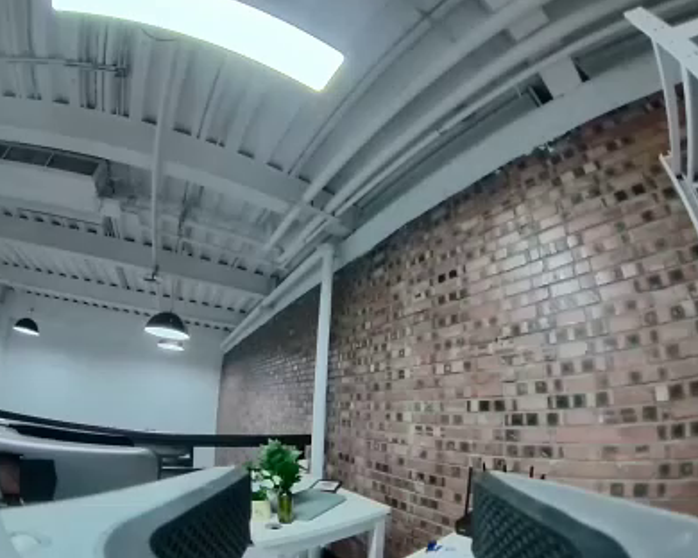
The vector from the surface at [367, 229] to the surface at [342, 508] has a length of 189.1 cm.
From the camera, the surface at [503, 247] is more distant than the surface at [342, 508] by 28.6 cm.
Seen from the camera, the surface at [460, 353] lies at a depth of 117.1 cm.
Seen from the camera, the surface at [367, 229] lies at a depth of 218.6 cm.
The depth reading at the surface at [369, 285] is 194.5 cm.
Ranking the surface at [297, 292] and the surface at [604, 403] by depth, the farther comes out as the surface at [297, 292].
